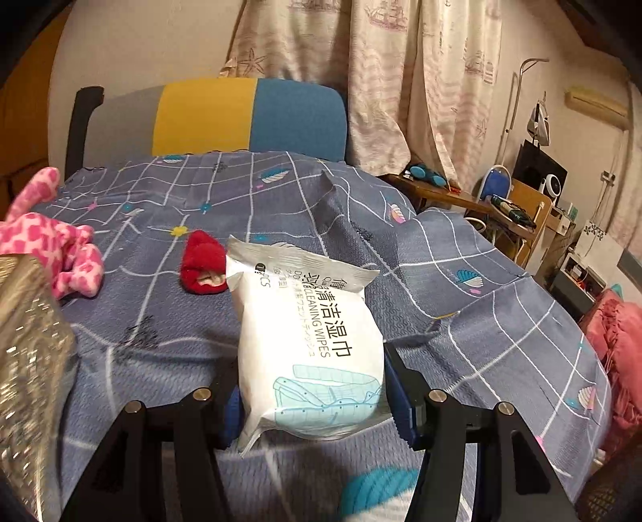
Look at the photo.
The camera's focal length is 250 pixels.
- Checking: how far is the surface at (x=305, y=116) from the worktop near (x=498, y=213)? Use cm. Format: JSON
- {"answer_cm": 128.1}
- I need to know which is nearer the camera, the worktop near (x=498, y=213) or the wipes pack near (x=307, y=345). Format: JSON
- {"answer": "wipes pack"}
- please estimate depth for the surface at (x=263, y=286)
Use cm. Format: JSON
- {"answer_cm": 11.3}
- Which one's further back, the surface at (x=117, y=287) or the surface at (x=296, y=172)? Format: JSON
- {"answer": "surface at (x=296, y=172)"}
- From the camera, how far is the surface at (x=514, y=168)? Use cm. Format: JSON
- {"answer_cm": 144.5}
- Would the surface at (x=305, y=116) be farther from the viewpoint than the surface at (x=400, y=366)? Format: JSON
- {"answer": true}
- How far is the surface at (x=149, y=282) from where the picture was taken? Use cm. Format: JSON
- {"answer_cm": 22.1}
